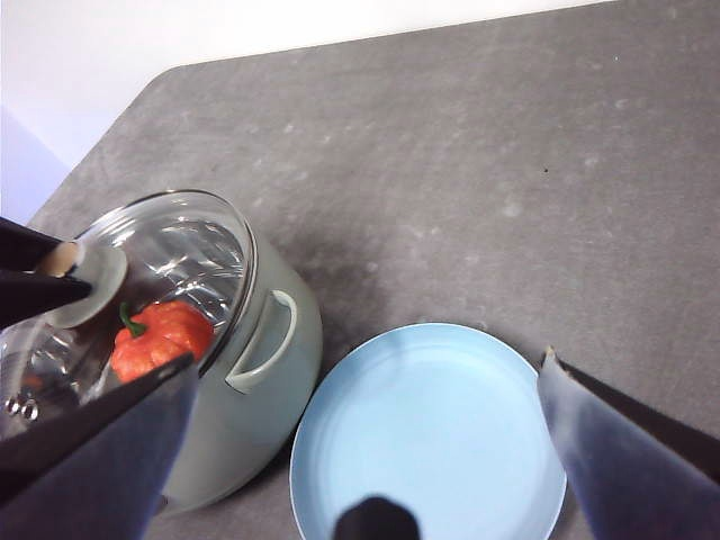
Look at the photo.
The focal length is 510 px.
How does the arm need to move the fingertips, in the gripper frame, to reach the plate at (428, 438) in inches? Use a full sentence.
In the end effector's own frame, reaching the plate takes a move of 1.8 in to the right, 7.3 in down and 7.7 in forward.
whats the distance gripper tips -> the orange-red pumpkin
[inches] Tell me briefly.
Distance from the fingertips to the orange-red pumpkin: 12.4 in.
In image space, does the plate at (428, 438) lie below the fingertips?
Yes.
